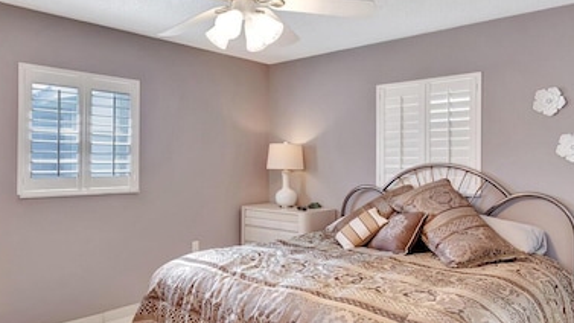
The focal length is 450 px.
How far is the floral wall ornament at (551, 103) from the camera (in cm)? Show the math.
Edges: (532, 102), (567, 102)
Physical span ≈ 25.6 cm
Span in the image = 567 − 532 = 35 px
Depth = focal length × physical span / span in the image = 450 × 25.6 / 35 = 329.1 cm
